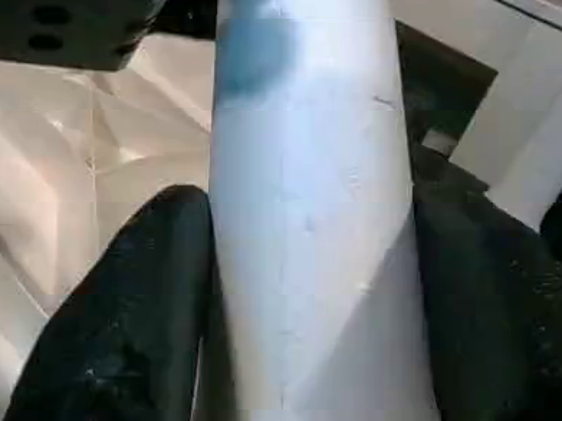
How far away from the viewer does the spot at (324,81) sit? (Unit: centimetres) Digits only.

10.2

Judge whether the spot at (325,203) lies more than 13 cm away from the camera.

Nope

What depth would a depth sensor at the camera report for the spot at (314,181)? (Unit: centimetres) Digits only.

9.5

Length of the straight line joining the spot at (348,273) and the spot at (324,81)? (Unit: centimetres) Digits only.

3.5

